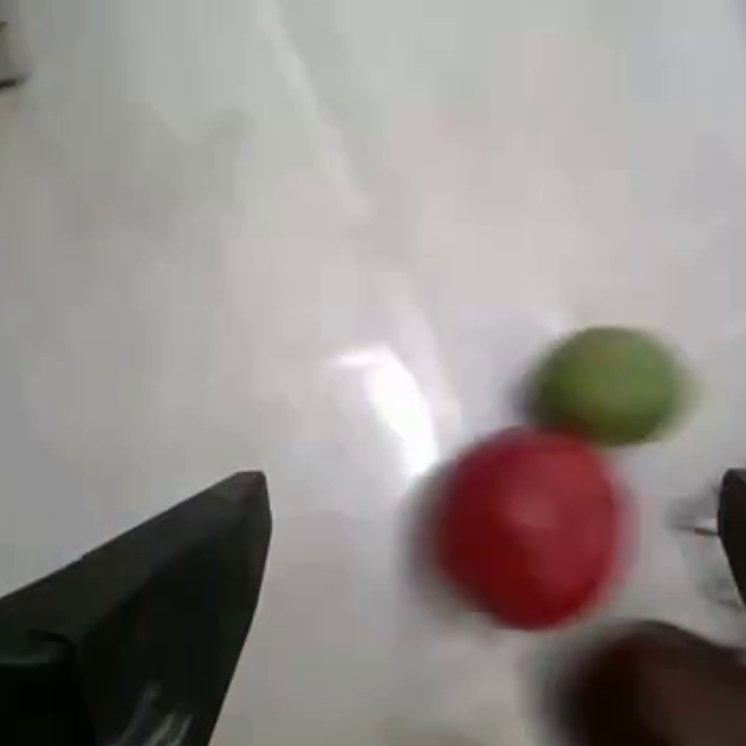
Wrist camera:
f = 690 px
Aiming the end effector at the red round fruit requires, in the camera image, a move down.
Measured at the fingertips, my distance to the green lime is 141 mm.
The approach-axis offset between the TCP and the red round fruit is 81 mm.
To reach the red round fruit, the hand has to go right.
